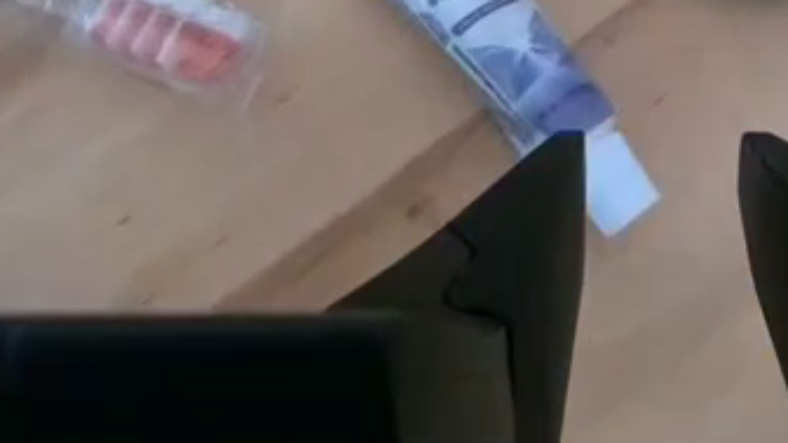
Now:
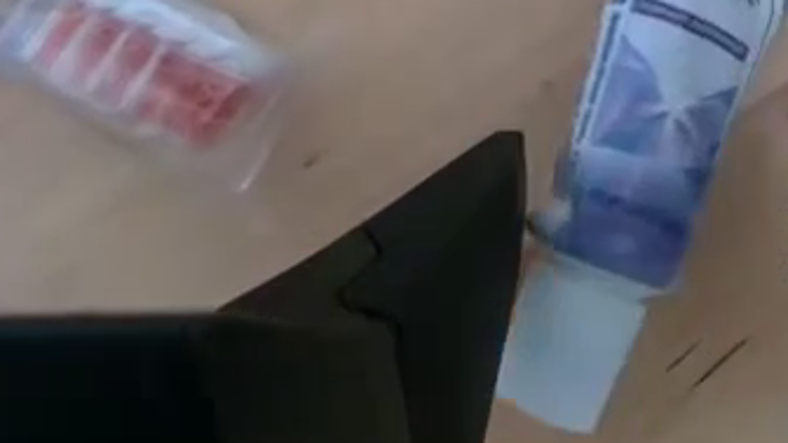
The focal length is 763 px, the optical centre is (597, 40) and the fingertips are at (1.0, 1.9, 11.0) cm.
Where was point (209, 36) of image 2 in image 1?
[210, 8]
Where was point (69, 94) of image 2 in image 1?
[120, 56]
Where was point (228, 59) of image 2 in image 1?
[224, 23]
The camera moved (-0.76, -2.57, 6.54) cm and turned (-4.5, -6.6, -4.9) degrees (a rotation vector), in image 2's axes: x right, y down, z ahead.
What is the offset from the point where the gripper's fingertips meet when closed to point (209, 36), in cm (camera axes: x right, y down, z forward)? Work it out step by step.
Same point in image 1: (210, 8)
Lens distortion: small
With the camera's turn undone = (210, 8) rotated by (4.5, 6.6, 4.9) degrees = (319, -77)
Disparity in y = -77 - 36 = -113 px
Pixels from centre = -77 - 40 = -117 px
Depth = (focal length * move down - pixels from centre * move ahead) / disparity = (763 * (-2.57) - (-117) * 6.54) / (-113) = (-1960.91 - (-765.18)) / (-113) = -1195.73 / (-113) = 10.6 cm
Right of the camera = (x - centre x) * depth / focal length = (209 - 597) * 10.6 / 763 = -5.4 cm
Down from the camera = (y - centre y) * depth / focal length = (36 - 40) * 10.6 / 763 = -0.1 cm
From the fingertips = (right, down, depth) - fingertips = (-5.4, -0.1, 10.6) - (1.0, 1.9, 11.0) = (-6.4, -2.0, -0.4) cm
Is that point where the fingertips would close? no
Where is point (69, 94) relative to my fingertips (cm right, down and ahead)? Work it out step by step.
Same point in image 1: (120, 56)
Lens distortion: small
With the camera's turn undone = (120, 56) rotated by (4.5, 6.6, 4.9) degrees = (236, -38)
Disparity in x = 236 - 69 = 167 px
Pixels from centre = 236 - 597 = -361 px
Depth = (focal length * move right - pixels from centre * move ahead) / disparity = (763 * (-0.76) - (-361) * 6.54) / 167 = (-579.88 - (-2360.94)) / 167 = 1781.06 / 167 = 10.7 cm
Right of the camera = (x - centre x) * depth / focal length = (69 - 597) * 10.7 / 763 = -7.4 cm
Down from the camera = (y - centre y) * depth / focal length = (94 - 40) * 10.7 / 763 = 0.8 cm
From the fingertips = (right, down, depth) - fingertips = (-7.4, 0.8, 10.7) - (1.0, 1.9, 11.0) = (-8.4, -1.1, -0.3) cm
Is that point where the fingertips would close? no
